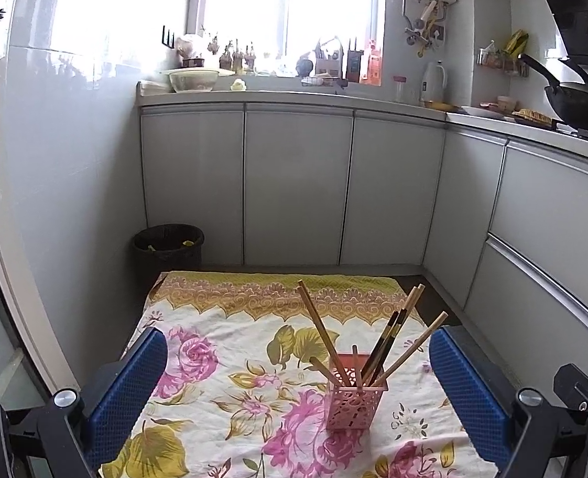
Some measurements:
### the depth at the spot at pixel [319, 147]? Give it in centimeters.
around 117.0 centimeters

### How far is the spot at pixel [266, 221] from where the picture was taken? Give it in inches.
around 49.8 inches

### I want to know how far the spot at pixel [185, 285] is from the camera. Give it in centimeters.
around 74.0 centimeters

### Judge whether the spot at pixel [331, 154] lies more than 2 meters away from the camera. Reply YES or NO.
NO

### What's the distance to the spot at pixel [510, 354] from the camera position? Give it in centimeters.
around 79.2 centimeters

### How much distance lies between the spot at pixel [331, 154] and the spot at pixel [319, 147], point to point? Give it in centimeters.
around 5.1 centimeters

